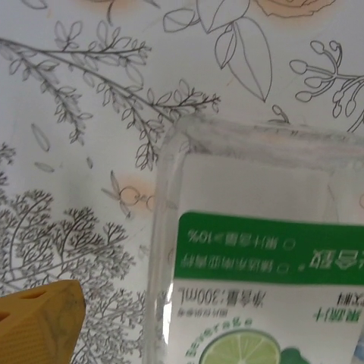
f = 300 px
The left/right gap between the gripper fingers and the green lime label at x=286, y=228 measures 0.013 meters right.
